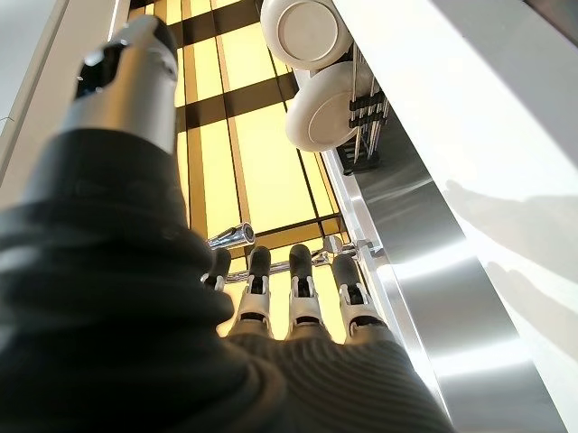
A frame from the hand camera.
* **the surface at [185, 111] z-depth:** 1087 mm
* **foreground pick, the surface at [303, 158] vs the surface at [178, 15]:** the surface at [303, 158]
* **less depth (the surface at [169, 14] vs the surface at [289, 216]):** the surface at [289, 216]
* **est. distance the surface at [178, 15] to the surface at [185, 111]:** 682 mm
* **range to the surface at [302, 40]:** 565 mm
